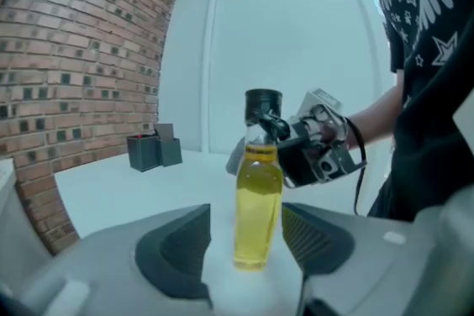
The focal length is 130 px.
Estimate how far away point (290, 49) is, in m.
0.511
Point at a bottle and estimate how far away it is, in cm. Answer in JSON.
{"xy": [259, 179], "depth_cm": 9.5}
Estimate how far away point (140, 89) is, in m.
0.610
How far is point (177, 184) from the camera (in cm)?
32.4
